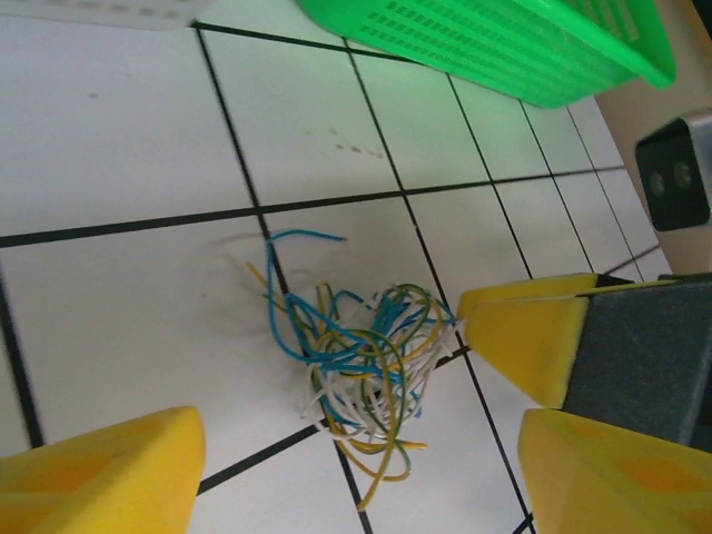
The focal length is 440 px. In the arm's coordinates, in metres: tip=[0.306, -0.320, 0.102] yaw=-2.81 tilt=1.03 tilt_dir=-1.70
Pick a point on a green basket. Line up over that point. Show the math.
Green basket: pixel (547, 52)
Spot straight below the gripper: (209, 443)
Gap right in the picture ≈ 0.176 m
Gap up in the picture ≈ 0.254 m
Picture right, in the arm's axes = (cos(yaw), sin(yaw)) = (cos(-2.81), sin(-2.81)) = (-0.946, -0.326)
Picture up, in the arm's axes = (-sin(yaw), cos(yaw)) = (0.326, -0.946)
Move = gap right × picture right + gap up × picture up = 0.176 × (-0.946, -0.326) + 0.254 × (0.326, -0.946) = (-0.084, -0.298) m
New position = tip + move = (0.306, -0.320) + (-0.084, -0.298) = (0.222, -0.618) m
Length of the move = √((-0.084)² + (-0.298)²) = 0.310 m
Lined up to begin with (within 0.02 m)? 0.310 ≥ 0.02, so no
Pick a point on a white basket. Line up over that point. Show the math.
White basket: pixel (157, 17)
Spot straight below the gripper: (209, 443)
Gap right in the picture ≈ -0.053 m
Gap up in the picture ≈ 0.166 m
Picture right, in the arm's axes = (cos(yaw), sin(yaw)) = (cos(-2.81), sin(-2.81)) = (-0.946, -0.326)
Picture up, in the arm's axes = (-sin(yaw), cos(yaw)) = (0.326, -0.946)
Move = gap right × picture right + gap up × picture up = -0.053 × (-0.946, -0.326) + 0.166 × (0.326, -0.946) = (0.104, -0.140) m
New position = tip + move = (0.306, -0.320) + (0.104, -0.140) = (0.410, -0.460) m
Length of the move = √(0.104² + (-0.140)²) = 0.174 m
Lined up to begin with (within 0.02 m)? 0.174 ≥ 0.02, so no
